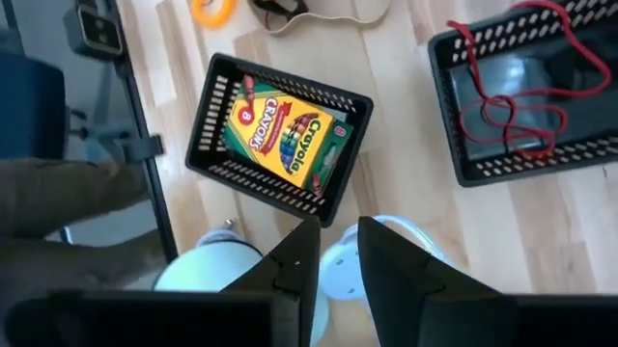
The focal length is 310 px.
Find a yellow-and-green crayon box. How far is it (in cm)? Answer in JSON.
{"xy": [282, 130], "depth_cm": 28.8}
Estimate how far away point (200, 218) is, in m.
0.369
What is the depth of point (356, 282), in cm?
28.7
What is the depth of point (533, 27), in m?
0.226
